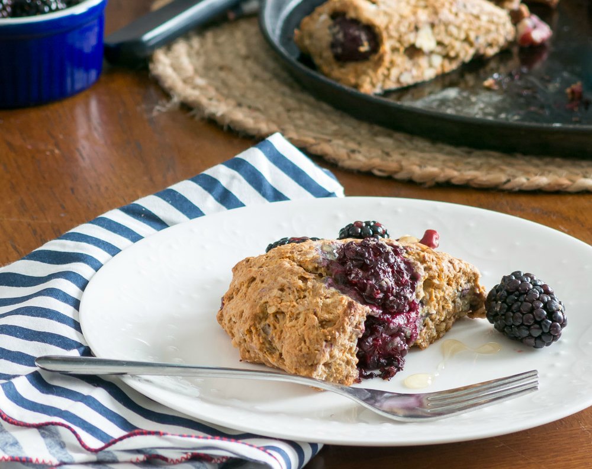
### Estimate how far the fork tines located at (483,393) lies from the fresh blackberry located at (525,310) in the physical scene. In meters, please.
About 0.043 meters

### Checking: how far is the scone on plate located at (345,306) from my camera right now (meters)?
About 0.431 meters

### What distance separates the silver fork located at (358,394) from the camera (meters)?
About 0.419 meters

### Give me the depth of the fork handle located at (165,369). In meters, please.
About 0.418 meters

